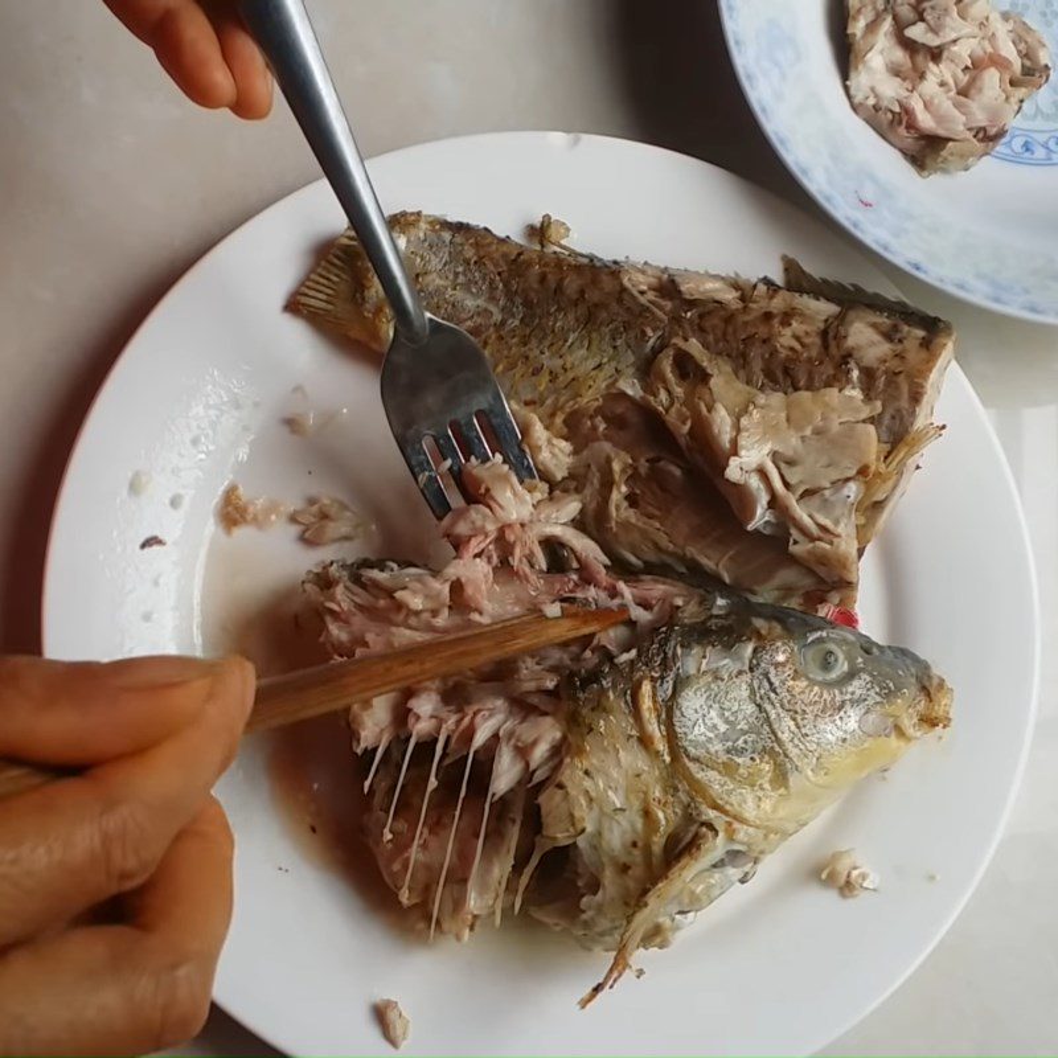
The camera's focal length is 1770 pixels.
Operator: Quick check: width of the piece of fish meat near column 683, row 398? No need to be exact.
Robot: 3 inches
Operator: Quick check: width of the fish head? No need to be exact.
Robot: 2 inches
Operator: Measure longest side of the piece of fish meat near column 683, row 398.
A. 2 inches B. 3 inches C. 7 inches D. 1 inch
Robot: C. 7 inches
